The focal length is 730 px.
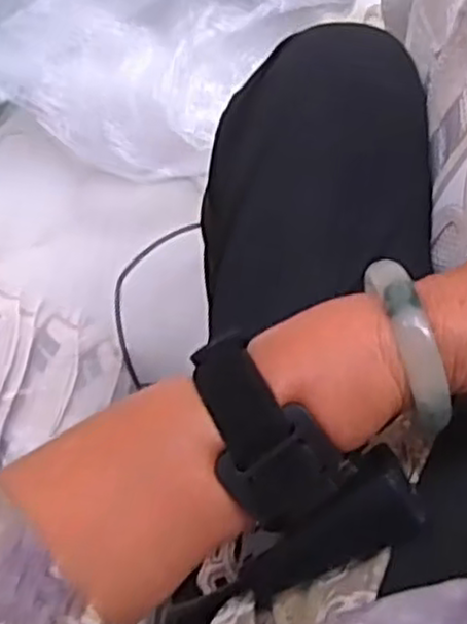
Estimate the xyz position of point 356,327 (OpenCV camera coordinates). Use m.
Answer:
(0.043, 0.005, 0.253)

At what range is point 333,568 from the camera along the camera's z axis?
300mm

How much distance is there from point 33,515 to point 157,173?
55.7 cm

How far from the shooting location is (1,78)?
30.31 inches

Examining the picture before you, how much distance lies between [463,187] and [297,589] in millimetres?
212

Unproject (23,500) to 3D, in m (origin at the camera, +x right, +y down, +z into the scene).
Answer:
(-0.064, 0.057, 0.249)

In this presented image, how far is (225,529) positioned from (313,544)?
53 mm

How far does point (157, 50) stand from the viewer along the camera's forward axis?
746 mm

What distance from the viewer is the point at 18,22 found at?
2.416ft

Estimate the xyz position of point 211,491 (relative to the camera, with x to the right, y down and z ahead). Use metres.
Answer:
(-0.006, 0.057, 0.249)

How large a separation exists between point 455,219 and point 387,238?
0.151 ft

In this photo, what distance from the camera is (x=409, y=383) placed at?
0.25m

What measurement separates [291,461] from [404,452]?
87mm

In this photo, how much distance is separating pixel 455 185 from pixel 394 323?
0.16 m

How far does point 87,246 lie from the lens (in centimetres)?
88.5

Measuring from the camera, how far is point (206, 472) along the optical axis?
0.25 metres

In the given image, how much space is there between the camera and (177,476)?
0.801 ft

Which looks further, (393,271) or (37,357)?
(37,357)

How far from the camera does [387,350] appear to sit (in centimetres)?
25.0
